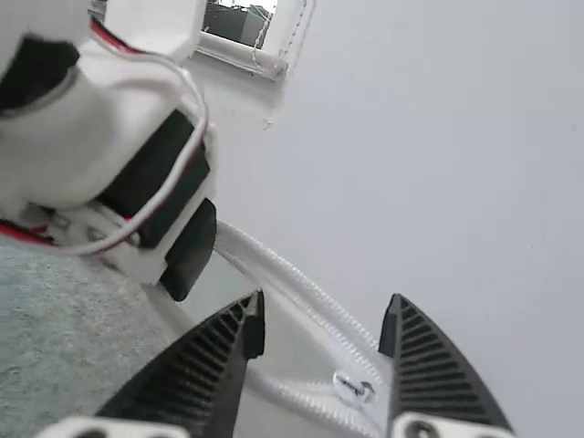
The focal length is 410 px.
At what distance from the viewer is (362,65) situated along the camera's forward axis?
0.576 meters

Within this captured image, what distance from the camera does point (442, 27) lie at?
0.507 metres

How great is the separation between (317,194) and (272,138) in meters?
0.134

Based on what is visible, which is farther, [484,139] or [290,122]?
[290,122]

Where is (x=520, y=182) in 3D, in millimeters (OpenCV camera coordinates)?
(242, -40, 453)

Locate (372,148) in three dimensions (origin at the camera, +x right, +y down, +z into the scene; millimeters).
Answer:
(101, -99, 567)

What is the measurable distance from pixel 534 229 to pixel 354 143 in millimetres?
253

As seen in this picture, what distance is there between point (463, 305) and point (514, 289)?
6.1 cm

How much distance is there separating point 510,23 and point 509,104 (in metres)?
0.091

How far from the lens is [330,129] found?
2.002 feet

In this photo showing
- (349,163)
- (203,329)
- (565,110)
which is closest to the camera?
(203,329)

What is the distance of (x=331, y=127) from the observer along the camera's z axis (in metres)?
0.609

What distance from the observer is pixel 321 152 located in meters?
0.620

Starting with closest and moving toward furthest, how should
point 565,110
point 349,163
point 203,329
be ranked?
point 203,329, point 565,110, point 349,163

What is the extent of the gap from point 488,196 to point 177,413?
1.533 ft

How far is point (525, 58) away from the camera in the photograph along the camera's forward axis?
0.450 metres

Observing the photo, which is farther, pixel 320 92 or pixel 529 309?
pixel 320 92

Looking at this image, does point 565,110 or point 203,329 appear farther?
point 565,110

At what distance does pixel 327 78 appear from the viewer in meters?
0.614

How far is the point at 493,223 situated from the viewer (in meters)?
0.473

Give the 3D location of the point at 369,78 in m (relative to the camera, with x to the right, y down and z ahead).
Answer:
(0.096, -0.196, 0.570)

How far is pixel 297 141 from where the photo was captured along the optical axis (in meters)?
0.648

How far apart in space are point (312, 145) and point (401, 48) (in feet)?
0.598
